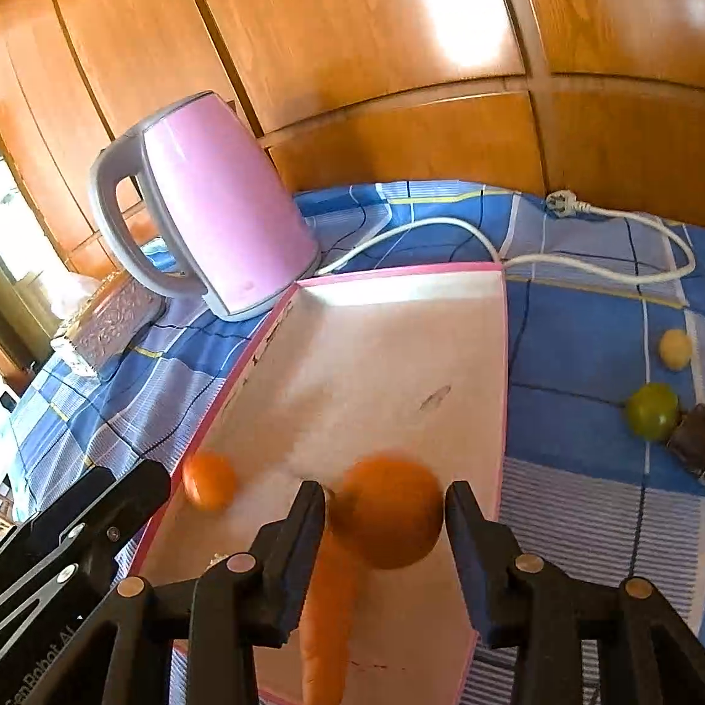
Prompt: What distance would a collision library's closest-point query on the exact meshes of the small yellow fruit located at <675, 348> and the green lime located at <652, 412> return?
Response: 41 mm

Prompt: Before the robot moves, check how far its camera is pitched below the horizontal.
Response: 39 degrees

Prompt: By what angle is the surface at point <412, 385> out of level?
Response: 2 degrees

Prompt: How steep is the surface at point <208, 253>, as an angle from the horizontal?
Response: 86 degrees

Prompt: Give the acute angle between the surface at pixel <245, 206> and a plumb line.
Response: 6 degrees

